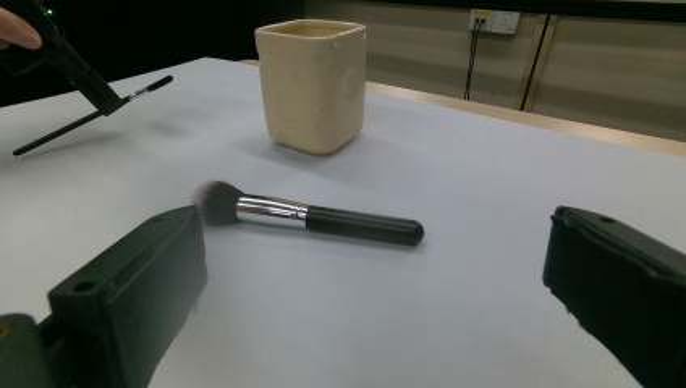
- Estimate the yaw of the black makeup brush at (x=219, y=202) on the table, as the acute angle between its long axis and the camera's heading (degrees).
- 80°
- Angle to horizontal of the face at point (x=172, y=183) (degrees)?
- 0°
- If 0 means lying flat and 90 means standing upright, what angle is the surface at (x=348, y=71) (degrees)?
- 89°
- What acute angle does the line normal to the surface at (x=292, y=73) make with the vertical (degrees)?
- 88°
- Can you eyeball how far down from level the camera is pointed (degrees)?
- 35°
